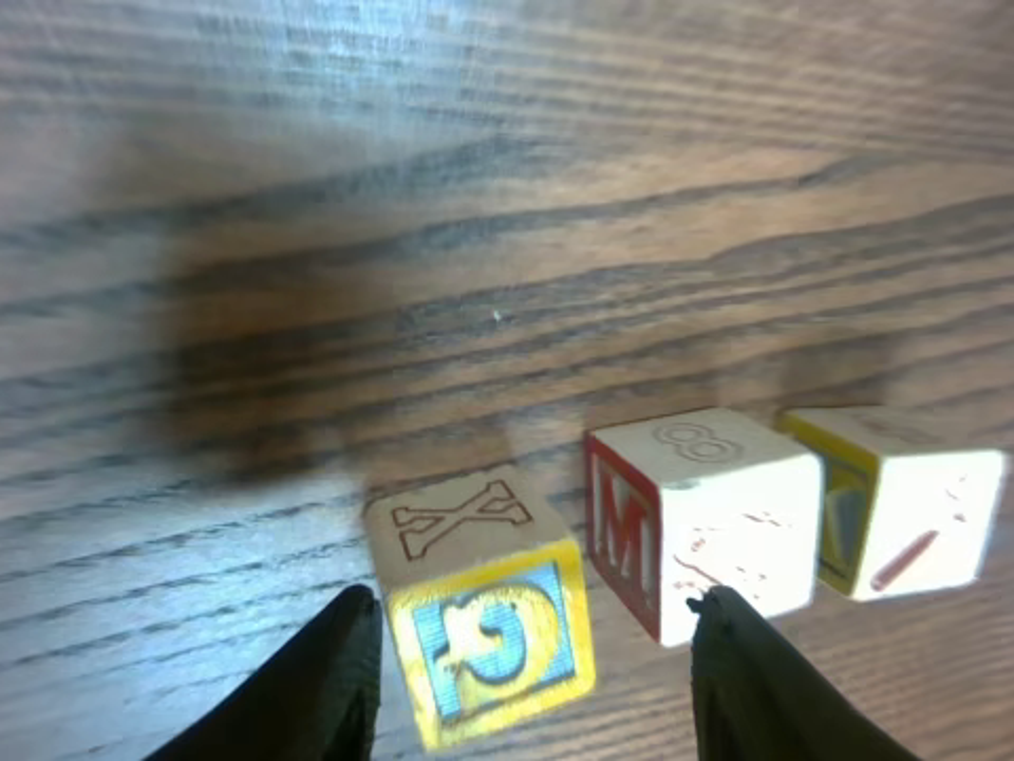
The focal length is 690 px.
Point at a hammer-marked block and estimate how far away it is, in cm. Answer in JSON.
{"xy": [470, 537], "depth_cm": 10.6}
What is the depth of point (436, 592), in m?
0.098
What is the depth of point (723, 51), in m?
0.122
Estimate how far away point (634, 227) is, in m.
0.126
